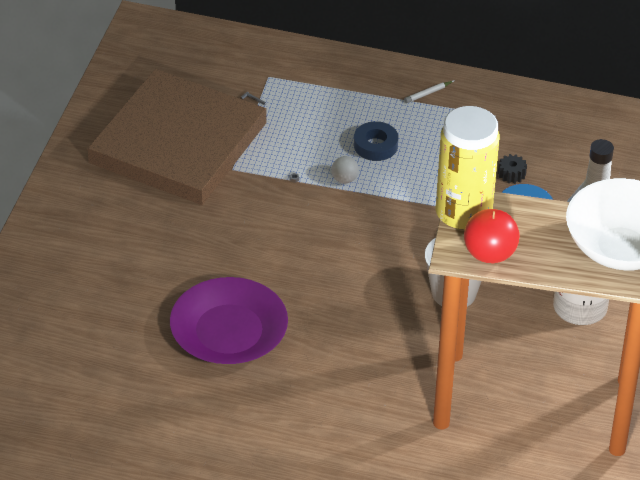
1. The jar at (466,165) width?
Roughly 0.2 feet.
2. What would you say the width of the plate at (228,320) is?
Approximately 0.5 feet.
3. What's the distance from my viewpoint to the jar at (466,165)?
9.3 feet.
